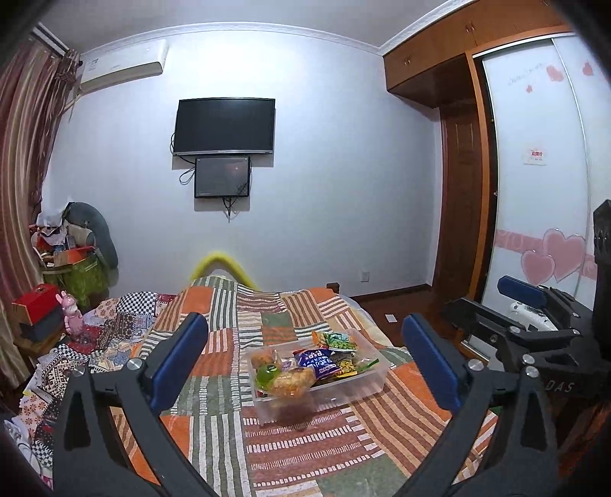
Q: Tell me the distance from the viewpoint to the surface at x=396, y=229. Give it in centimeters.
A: Approximately 209.3 cm.
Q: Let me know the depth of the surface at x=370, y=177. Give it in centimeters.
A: Approximately 190.1 cm.
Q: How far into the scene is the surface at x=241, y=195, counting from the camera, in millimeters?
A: Approximately 1551 mm.
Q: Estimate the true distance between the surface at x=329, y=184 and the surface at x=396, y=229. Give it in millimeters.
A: Approximately 792 mm.
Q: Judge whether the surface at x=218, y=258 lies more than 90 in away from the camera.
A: Nope.
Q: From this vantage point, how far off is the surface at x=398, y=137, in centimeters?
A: Approximately 190.2 cm.
